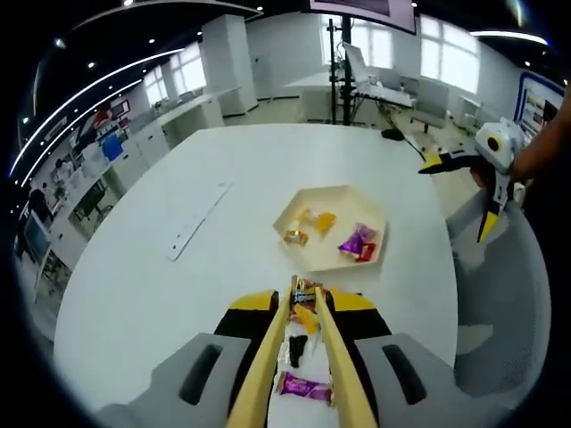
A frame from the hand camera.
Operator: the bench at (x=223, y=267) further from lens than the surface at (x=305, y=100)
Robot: No
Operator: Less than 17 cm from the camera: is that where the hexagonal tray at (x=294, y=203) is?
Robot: No
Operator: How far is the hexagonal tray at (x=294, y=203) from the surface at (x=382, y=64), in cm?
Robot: 450.5 cm
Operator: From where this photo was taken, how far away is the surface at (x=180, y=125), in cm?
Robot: 252.4 cm
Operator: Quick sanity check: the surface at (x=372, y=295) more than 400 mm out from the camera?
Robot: No
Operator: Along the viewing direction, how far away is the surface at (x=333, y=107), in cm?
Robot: 165.0 cm
